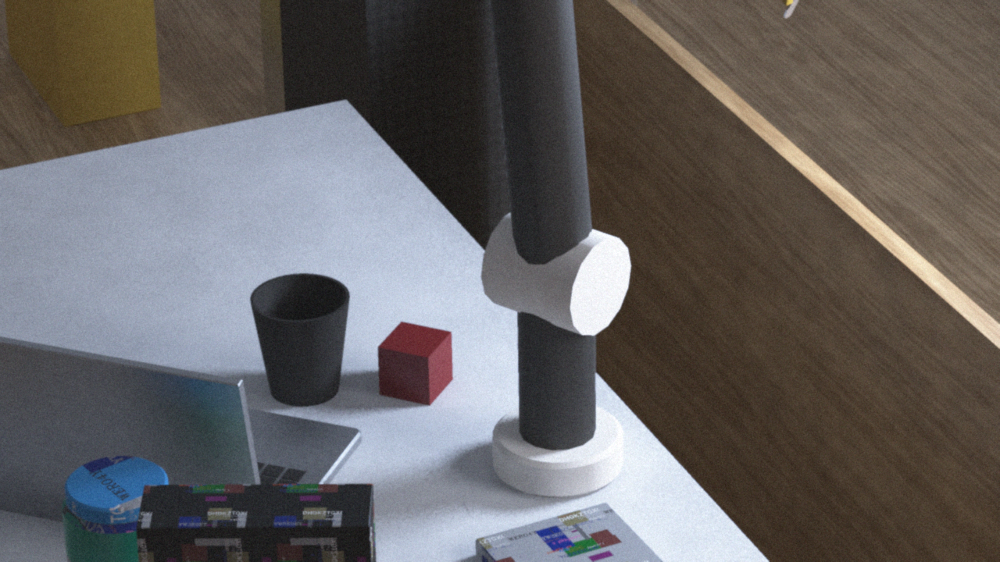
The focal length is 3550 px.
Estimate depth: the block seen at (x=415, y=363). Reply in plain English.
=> Somewhere near 3.1 m.
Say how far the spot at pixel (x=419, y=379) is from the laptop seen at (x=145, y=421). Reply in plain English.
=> About 0.3 m.
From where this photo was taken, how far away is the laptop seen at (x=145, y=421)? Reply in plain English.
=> I'd say 2.9 m.
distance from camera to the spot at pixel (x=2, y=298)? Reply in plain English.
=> The camera is 3.3 m from the spot at pixel (x=2, y=298).
